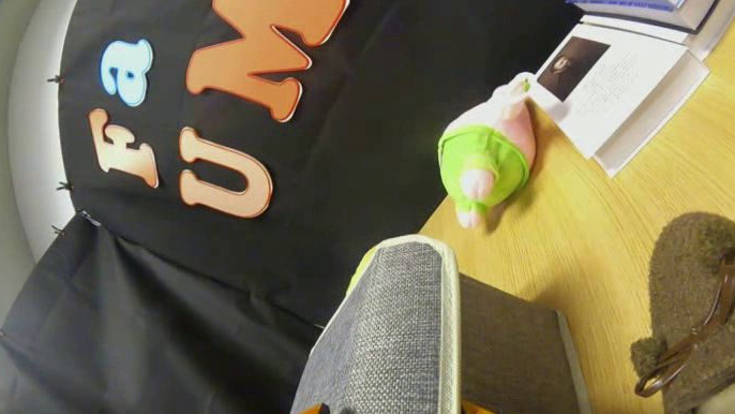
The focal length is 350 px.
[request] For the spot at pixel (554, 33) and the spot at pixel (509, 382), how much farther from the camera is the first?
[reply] 35.8 cm, approximately.
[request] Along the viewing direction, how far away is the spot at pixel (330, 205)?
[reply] I'd estimate 87.5 cm.
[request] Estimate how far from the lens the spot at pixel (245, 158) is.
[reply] 83.3 cm from the camera.
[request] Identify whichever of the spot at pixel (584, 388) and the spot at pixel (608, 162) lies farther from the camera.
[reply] I'd go with the spot at pixel (608, 162).
